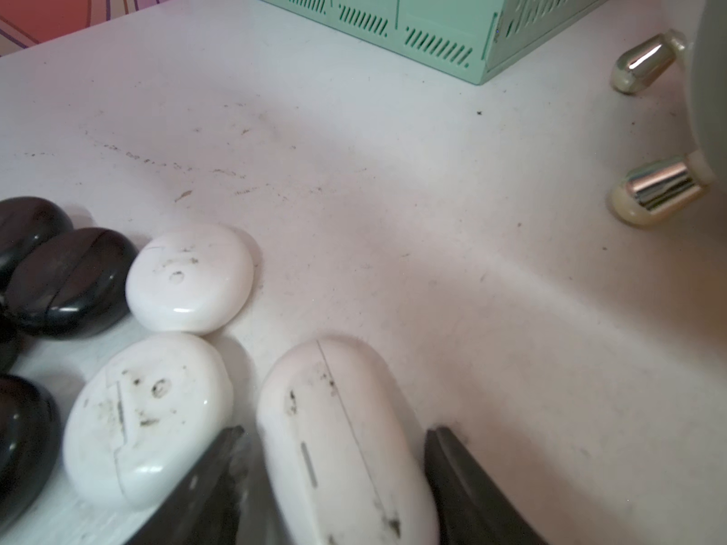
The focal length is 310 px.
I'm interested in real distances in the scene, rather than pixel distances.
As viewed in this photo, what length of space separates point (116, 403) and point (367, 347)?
0.084 m

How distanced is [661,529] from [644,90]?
0.253 m

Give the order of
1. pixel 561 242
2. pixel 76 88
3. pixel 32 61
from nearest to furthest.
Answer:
pixel 561 242, pixel 76 88, pixel 32 61

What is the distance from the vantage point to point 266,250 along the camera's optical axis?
14.6 centimetres

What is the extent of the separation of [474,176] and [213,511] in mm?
178

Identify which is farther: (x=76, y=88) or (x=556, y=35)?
(x=556, y=35)

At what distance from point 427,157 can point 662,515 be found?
16.6 centimetres

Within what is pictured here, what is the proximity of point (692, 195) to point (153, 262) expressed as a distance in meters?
0.224

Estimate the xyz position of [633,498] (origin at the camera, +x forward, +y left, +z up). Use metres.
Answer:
(0.097, -0.079, -0.062)

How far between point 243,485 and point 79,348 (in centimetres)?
9.5

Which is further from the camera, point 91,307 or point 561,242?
point 561,242

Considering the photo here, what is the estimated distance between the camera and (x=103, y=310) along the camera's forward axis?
116 mm

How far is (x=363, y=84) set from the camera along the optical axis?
9.34 inches

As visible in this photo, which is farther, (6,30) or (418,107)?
(6,30)

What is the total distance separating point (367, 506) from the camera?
0.072m

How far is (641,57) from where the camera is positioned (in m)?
0.206

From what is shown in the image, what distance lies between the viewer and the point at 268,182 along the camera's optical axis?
0.568 feet

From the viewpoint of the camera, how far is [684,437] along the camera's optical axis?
0.349 feet

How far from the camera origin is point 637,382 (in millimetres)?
116

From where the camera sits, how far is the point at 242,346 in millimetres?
120

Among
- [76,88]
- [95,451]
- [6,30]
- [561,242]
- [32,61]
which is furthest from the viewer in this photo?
[6,30]

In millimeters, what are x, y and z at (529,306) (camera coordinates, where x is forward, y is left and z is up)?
(132, -68, -13)

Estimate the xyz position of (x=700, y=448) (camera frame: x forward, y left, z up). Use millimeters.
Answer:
(105, -105, -52)
